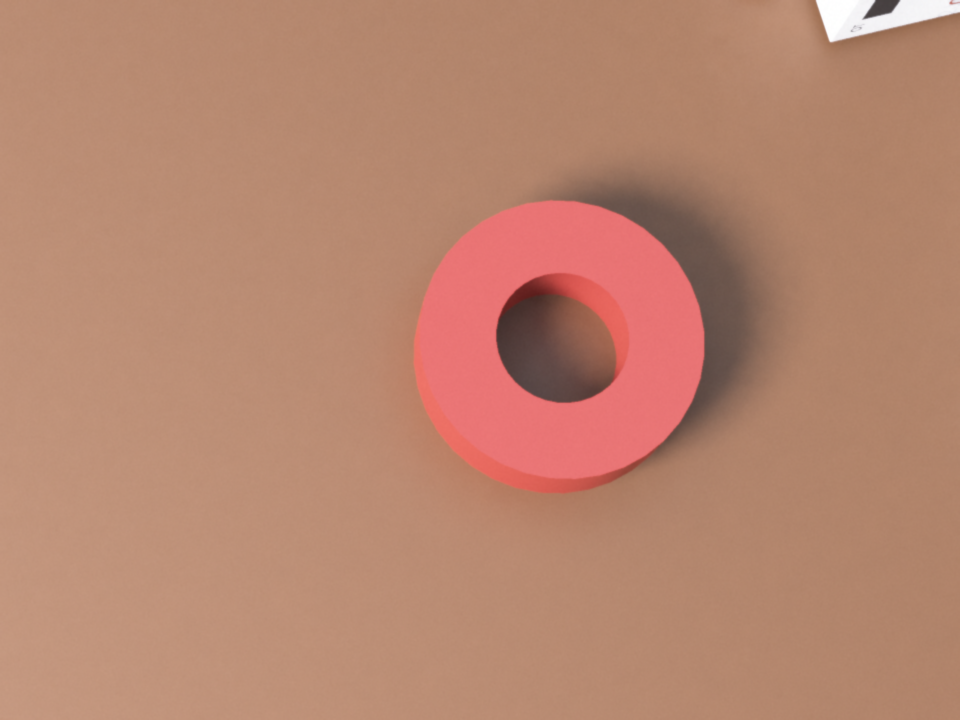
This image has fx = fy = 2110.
Q: How distant is point (579, 420) from point (849, 12), in millimeters? Digits only.
A: 125
Q: From the camera, how far is point (432, 323), in millimeters? Digits only.
A: 499
Q: Roughly how far is point (930, 529) from point (714, 306) in the actual scene, in millimeters? Digits only.
A: 76
Q: What's the camera's distance to point (849, 12), in millimeters? Digits only.
A: 526
Q: Work out how far point (187, 502) is from the camera's viewpoint. Give it in millimeters. Digits only.
A: 502
Q: Estimate the distance from the camera to point (714, 306). Give it in millimeters. Digits only.
A: 527
